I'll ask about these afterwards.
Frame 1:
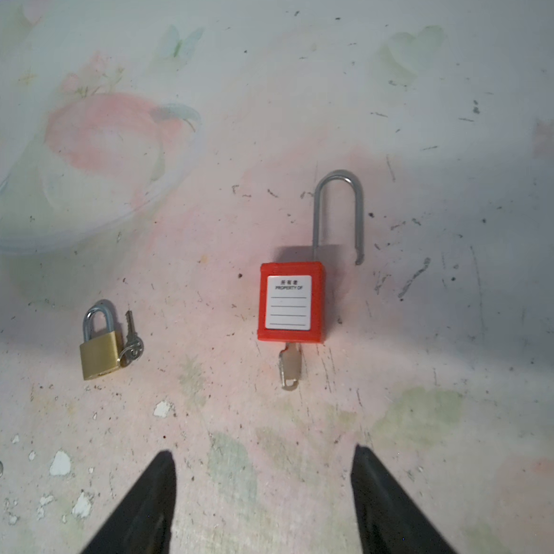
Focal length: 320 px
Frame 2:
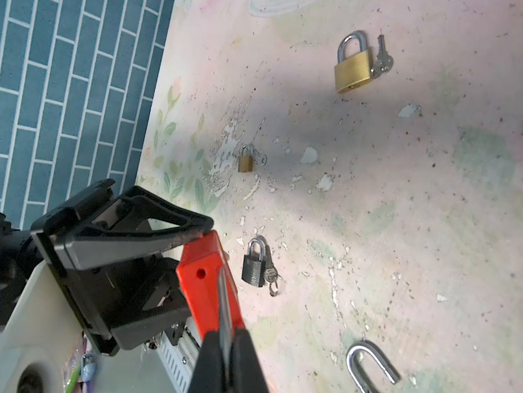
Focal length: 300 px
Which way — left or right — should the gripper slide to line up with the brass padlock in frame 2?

right

